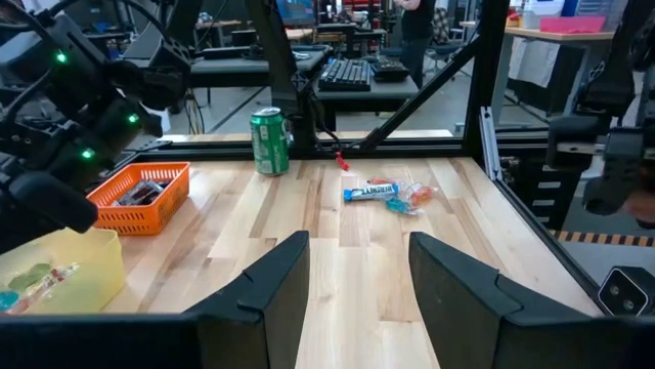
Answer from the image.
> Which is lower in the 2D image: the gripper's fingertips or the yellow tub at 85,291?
the yellow tub at 85,291
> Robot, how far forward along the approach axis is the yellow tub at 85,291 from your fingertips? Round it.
approximately 7 in
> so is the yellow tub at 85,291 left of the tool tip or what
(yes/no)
yes
